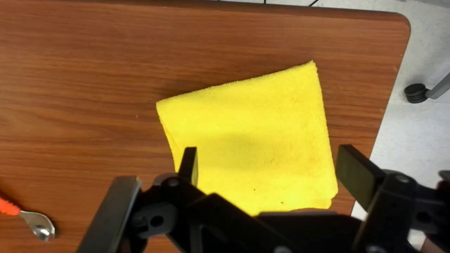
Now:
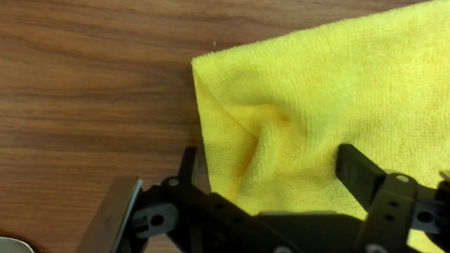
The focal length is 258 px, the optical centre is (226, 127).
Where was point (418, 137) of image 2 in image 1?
[256, 169]
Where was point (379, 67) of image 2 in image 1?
[230, 132]
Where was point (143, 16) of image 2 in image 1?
[95, 102]
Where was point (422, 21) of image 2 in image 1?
[249, 111]
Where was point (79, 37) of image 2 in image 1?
[62, 112]
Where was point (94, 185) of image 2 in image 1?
[78, 187]
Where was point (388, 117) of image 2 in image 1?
[237, 158]
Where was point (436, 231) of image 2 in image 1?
on the gripper
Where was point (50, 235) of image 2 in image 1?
[57, 211]
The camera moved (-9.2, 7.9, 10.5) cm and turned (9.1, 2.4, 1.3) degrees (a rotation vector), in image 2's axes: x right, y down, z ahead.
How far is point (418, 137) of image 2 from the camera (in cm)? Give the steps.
Match in image 1: (256, 169)
Lens distortion: small
Corrected for the turn = (256, 169) rotated by (-9.1, -2.4, -1.3) degrees = (247, 212)
Parallax in x = 247 − 418 = -171 px
Pixels from centre = 247 − 226 = 21 px
Depth = (focal length × move right − pixels from centre × move ahead) ÷ parallax = (258 × (-9.2) − 21 × 10.5) ÷ (-171) = (-2373.6 − 220.5) ÷ (-171) = -2594.1 ÷ (-171) = 15.2 cm
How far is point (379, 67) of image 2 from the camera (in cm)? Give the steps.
Match in image 1: (230, 132)
Lens distortion: small
Corrected for the turn = (230, 132) rotated by (-9.1, -2.4, -1.3) degrees = (220, 174)
Parallax in x = 220 − 379 = -159 px
Pixels from centre = 220 − 226 = -6 px
Depth = (focal length × move right − pixels from centre × move ahead) ÷ parallax = (258 × (-9.2) − (-6) × 10.5) ÷ (-159) = (-2373.6 − (-63)) ÷ (-159) = -2310.6 ÷ (-159) = 14.5 cm
